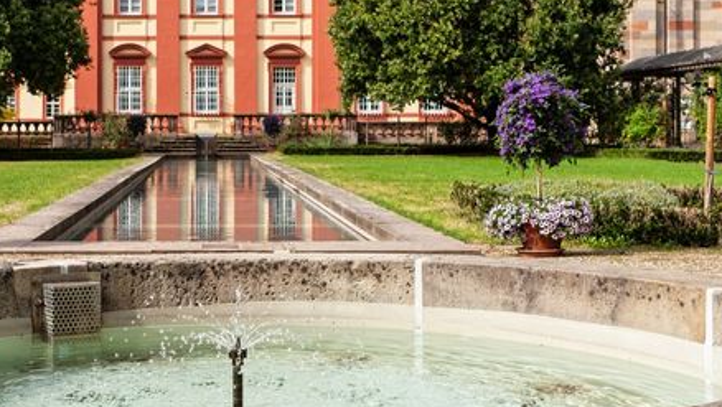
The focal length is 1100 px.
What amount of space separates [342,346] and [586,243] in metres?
5.93

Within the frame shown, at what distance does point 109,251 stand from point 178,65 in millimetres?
35744

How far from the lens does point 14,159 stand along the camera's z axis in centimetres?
3385

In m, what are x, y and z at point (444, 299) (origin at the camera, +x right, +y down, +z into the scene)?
(0.50, 0.58, 6.80)

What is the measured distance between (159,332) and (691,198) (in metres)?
9.67

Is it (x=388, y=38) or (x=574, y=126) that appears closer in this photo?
(x=574, y=126)

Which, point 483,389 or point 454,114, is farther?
point 454,114

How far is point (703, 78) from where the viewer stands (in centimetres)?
3211

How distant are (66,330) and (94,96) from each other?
39517 millimetres

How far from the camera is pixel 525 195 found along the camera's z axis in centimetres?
1110

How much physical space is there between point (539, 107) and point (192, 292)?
534cm

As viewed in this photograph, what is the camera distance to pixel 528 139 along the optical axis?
1107cm

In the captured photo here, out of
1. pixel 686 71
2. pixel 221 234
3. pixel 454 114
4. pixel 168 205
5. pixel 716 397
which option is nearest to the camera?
pixel 716 397

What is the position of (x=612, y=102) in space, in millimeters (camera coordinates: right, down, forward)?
(7536, -3060, 34083)

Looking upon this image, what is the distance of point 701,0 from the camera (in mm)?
40386

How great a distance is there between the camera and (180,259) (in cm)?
689

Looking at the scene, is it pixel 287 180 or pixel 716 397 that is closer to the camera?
pixel 716 397

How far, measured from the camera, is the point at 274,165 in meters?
28.8

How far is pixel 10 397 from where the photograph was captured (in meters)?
5.26

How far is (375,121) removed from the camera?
143ft

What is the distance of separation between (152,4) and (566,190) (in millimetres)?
33571

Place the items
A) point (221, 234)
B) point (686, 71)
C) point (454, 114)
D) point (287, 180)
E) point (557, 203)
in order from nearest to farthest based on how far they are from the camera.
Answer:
point (557, 203)
point (221, 234)
point (287, 180)
point (686, 71)
point (454, 114)

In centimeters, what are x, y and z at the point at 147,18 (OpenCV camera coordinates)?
(-883, -765, 4463)
